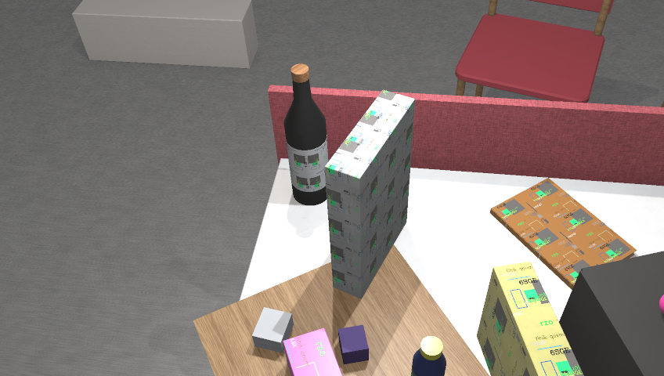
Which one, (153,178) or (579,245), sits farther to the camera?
(153,178)

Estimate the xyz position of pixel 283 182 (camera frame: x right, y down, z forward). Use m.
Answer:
(-0.099, -0.012, 1.292)

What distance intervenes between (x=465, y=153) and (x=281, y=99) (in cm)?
38.7

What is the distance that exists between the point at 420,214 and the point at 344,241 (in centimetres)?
27.3

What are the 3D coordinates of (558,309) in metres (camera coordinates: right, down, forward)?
(0.382, 0.205, 1.058)

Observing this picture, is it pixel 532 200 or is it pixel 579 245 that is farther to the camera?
pixel 532 200

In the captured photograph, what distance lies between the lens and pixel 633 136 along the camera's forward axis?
1.178 meters

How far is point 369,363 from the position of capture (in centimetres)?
100.4

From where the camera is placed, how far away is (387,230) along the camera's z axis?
109.4cm

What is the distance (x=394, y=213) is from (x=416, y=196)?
165 millimetres

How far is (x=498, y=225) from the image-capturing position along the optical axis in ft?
3.904

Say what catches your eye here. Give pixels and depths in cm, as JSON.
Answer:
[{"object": "box", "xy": [369, 191], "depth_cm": 93.2}, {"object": "bottle", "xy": [429, 358], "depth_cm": 85.4}, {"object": "block", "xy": [272, 330], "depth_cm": 101.5}]

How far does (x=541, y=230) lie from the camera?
1159mm

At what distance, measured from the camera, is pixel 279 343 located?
1002 mm

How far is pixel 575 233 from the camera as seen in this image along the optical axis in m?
1.151

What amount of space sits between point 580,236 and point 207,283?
1329 millimetres

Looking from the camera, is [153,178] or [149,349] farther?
[153,178]

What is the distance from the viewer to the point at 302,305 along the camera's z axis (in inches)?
42.71
